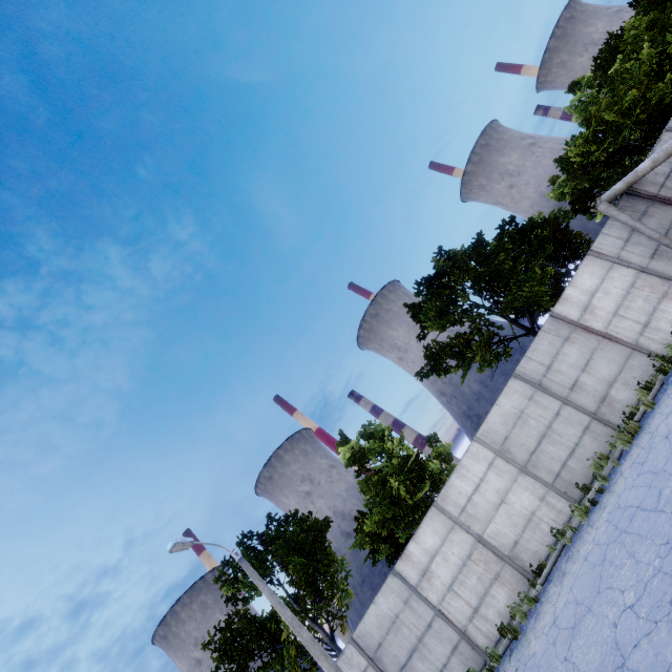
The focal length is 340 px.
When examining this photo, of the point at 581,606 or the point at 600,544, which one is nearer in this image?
the point at 581,606

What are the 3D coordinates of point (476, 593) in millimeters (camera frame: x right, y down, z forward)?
(4807, 8841, 11523)

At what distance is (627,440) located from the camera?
10.3 meters

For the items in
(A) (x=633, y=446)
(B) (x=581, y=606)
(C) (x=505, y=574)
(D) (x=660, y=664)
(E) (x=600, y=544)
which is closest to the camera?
(D) (x=660, y=664)

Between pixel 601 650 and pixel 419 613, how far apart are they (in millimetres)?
6905

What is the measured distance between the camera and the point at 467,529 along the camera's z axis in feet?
39.7

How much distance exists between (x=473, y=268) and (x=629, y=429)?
9.08m

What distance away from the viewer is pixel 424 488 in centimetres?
1396

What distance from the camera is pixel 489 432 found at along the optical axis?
41.9 feet

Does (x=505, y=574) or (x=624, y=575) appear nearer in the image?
(x=624, y=575)

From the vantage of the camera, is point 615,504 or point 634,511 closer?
point 634,511

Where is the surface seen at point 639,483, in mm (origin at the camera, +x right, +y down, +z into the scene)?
(7810, 3790, 8633)

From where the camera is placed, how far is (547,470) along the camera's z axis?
11.8 m

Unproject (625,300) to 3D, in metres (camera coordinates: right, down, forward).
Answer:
(10.77, -1.31, 12.51)

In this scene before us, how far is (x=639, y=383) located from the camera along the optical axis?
11047 mm

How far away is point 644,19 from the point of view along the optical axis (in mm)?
16812

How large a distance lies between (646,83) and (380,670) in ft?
85.3

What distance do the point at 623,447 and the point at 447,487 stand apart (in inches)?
225

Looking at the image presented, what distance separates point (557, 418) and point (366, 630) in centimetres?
1040

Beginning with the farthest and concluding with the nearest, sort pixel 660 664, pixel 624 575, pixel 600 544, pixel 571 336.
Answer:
pixel 571 336 → pixel 600 544 → pixel 624 575 → pixel 660 664

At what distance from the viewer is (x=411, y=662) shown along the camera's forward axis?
11.6m

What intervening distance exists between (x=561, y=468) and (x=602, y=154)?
652 inches

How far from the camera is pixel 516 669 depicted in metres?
8.95
